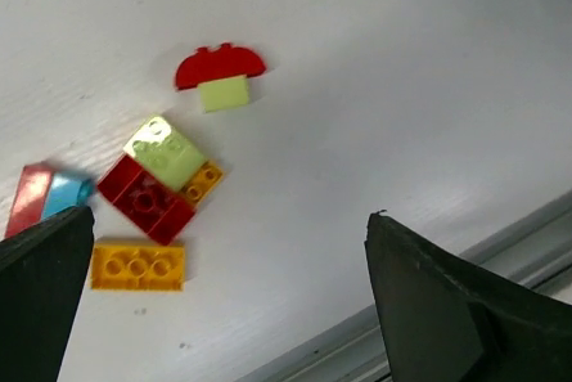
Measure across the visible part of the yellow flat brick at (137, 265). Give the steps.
True size ~ 3.5 cm
Edges: (137, 291), (138, 241)
Size in pixels = sqrt((138 - 137)**2 + (291 - 241)**2) = 50 px
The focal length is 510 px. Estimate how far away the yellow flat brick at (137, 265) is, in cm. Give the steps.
Depth = focal length * true size / size in pixels = 510 * 3.5 / 50 = 35.7 cm
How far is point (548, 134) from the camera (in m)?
0.397
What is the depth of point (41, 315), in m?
0.115
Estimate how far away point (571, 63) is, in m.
0.395
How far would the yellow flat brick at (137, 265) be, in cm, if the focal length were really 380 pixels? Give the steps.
Depth = focal length * true size / size in pixels = 380 * 3.5 / 50 = 26.6 cm
